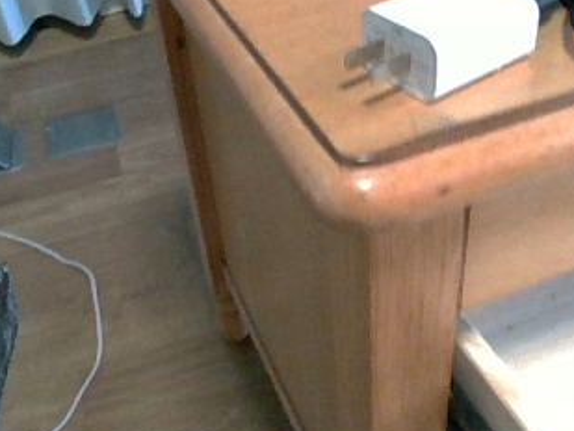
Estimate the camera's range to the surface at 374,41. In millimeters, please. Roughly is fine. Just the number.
250
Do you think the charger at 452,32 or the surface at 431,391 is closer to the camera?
charger at 452,32
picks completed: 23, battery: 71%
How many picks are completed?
23 picks
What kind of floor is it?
Brown, wood-look floor
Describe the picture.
A white plug adapter with metal prongs lies on the corner of a brown wooden piece of furniture, with a pale cable on the floor beside it.
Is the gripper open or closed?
Can't tell; no gripper is clearly visible
